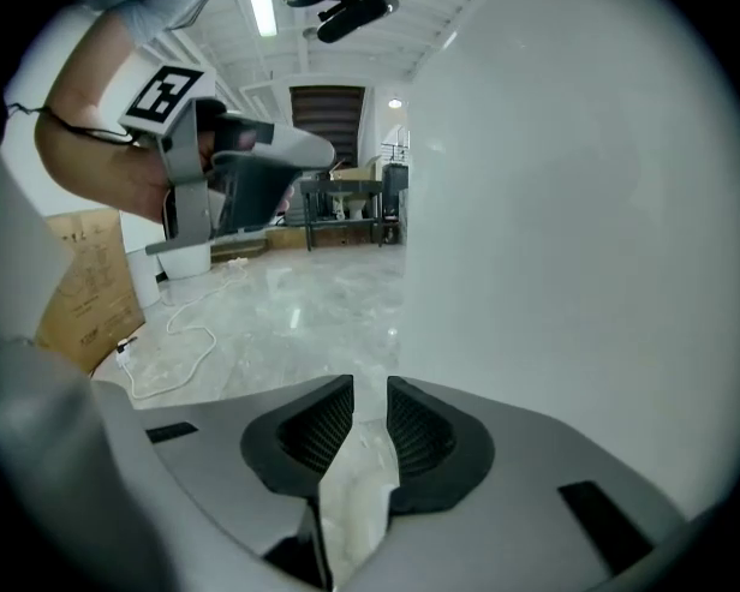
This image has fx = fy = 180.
When you look at this picture and think about how far things are from the camera, which would you say is nearer, point <215, 271> or point <365, 203>?
point <215, 271>
Which is closer: point <368, 429>, point <347, 351>?
point <368, 429>
Tell which is farther away: point <293, 220> or point <249, 312>.
point <293, 220>
How far are point <293, 220> and point <365, 203> from each other?
1.228 metres
How far away from the viewer does point <370, 434> sit?
0.316 metres
